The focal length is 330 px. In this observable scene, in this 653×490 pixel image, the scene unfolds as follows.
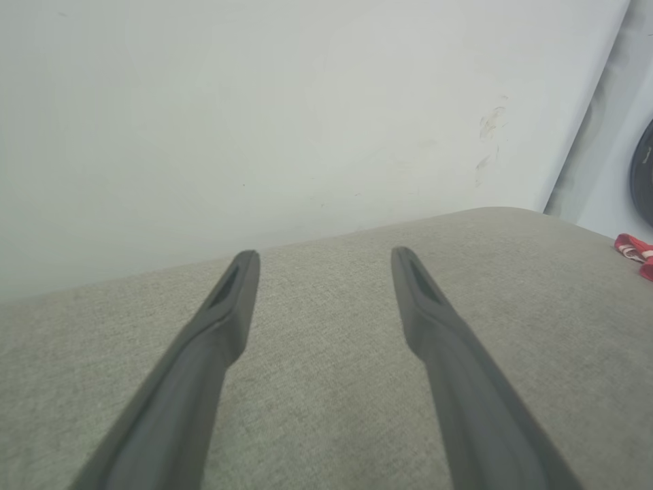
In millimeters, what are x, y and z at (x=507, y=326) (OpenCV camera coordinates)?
(123, 55, 221)

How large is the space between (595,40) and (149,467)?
1.159 m

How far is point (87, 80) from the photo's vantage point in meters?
0.298

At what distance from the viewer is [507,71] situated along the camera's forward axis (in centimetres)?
63.4

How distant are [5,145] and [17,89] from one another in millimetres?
50

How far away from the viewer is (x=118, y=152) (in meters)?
0.338

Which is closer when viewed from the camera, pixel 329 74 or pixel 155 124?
pixel 155 124

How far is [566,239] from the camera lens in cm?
39.4

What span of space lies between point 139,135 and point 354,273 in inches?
10.29

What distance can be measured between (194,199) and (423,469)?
14.30 inches

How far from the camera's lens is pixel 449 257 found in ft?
1.024

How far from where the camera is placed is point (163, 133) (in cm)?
35.2

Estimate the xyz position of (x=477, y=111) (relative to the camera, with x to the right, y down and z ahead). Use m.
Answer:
(0.298, -0.264, 0.634)

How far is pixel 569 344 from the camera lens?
0.689ft

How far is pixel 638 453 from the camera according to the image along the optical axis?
0.144 meters

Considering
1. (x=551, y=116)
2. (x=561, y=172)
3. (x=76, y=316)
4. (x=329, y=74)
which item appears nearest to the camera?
(x=76, y=316)

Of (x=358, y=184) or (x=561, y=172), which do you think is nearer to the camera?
(x=358, y=184)

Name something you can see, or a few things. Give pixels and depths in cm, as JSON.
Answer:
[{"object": "pale wall", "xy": [213, 122], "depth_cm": 37.5}]
